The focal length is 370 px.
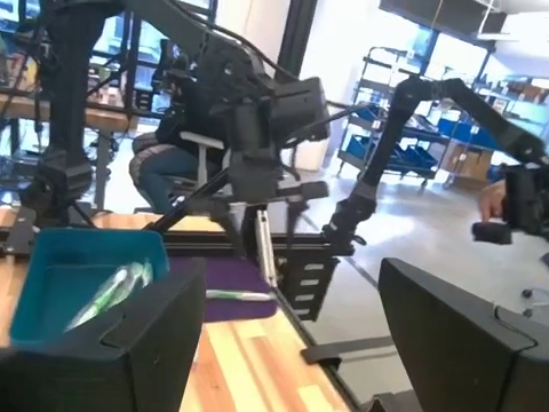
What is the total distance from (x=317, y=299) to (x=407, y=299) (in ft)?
2.73

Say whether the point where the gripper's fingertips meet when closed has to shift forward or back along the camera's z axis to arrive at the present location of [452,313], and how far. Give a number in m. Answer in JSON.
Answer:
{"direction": "back", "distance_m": 0.036}

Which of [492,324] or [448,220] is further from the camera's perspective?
[448,220]

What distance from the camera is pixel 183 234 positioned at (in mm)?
757

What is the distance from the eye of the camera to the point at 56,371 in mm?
39

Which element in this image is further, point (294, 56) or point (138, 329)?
point (294, 56)

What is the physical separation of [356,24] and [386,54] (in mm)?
774

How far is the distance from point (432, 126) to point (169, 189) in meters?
4.49

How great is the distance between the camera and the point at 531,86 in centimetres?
501.4

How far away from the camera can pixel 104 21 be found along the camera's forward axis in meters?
0.54

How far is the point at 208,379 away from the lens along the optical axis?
0.46 metres

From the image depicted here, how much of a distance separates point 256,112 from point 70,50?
28.1 cm

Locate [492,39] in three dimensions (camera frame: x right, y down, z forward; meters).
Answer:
(2.934, -2.245, 5.041)

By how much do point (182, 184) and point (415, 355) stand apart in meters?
2.18

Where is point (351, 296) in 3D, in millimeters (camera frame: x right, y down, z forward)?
(500, 592, 2419)

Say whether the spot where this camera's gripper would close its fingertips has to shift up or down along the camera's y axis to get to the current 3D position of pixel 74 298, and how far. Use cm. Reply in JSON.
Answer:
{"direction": "down", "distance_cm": 11.5}

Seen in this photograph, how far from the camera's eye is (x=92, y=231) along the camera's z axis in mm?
589

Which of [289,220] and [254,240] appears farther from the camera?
[254,240]

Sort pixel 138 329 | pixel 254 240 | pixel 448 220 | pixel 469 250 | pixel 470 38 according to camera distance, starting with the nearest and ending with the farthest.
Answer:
pixel 138 329 < pixel 254 240 < pixel 469 250 < pixel 448 220 < pixel 470 38

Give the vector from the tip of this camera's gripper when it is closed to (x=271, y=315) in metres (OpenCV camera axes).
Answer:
(-0.013, 0.160, 0.501)

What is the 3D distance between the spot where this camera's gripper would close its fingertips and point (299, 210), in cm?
36.8

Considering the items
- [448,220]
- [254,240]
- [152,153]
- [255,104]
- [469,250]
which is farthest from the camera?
[448,220]

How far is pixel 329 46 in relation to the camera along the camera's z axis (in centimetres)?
454.0

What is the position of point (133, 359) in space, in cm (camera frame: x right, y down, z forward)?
(-2.2, 2.4, 5.7)

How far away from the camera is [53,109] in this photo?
1.764 feet

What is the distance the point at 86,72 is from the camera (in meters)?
0.54

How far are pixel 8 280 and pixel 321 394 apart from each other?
1.570ft
